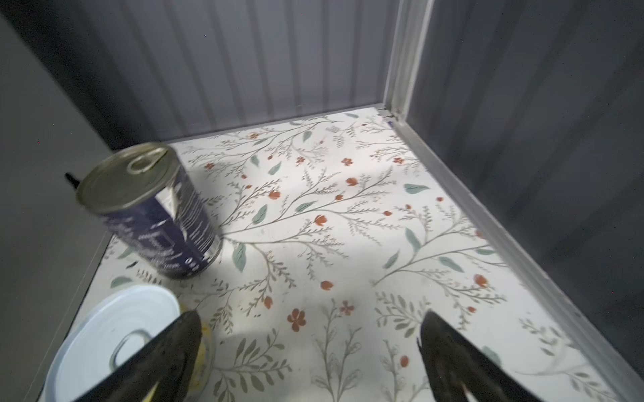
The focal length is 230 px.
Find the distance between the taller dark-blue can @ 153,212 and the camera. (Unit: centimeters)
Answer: 17.2 cm
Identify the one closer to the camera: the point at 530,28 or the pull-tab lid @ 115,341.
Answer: the pull-tab lid @ 115,341
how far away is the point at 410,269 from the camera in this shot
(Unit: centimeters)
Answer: 22.5 cm
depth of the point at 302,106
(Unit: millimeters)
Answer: 460 mm
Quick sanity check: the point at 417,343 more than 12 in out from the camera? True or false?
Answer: false
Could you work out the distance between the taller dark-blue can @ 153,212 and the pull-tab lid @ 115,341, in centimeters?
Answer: 8.1 cm
